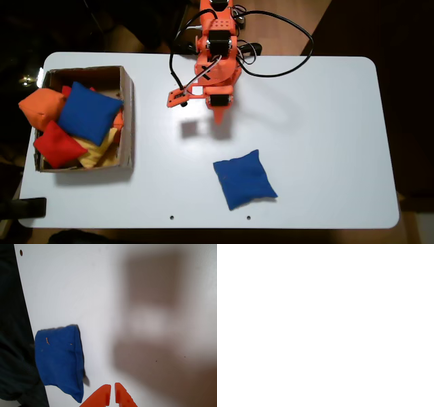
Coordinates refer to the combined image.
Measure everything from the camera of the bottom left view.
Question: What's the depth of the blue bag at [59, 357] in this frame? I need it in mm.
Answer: 149

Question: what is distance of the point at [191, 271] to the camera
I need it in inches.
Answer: 2.7

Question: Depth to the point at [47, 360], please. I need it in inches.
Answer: 6.4

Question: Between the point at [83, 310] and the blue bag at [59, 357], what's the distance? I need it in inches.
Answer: 2.8

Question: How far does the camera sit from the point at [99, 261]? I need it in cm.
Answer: 9.7

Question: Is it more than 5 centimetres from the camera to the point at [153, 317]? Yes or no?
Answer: Yes.

